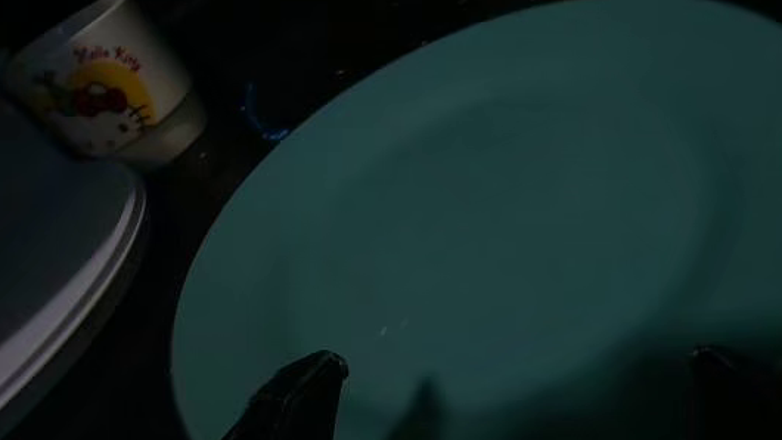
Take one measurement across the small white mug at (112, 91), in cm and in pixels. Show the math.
Physical size ≈ 8.1 cm
Edges: (56, 134), (168, 50)
Size in the image = √((168 − 56)² + (134 − 50)²) = 140 px
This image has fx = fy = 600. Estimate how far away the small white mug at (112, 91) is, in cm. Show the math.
Distance from the camera = focal length × physical size / size in the image = 600 × 8.1 / 140 = 34.7 cm
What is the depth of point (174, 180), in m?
0.333
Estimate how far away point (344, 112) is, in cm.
25.5
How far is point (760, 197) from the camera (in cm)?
14.6
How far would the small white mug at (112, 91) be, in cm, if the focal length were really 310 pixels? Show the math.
Distance from the camera = focal length × physical size / size in the image = 310 × 8.1 / 140 = 17.9 cm
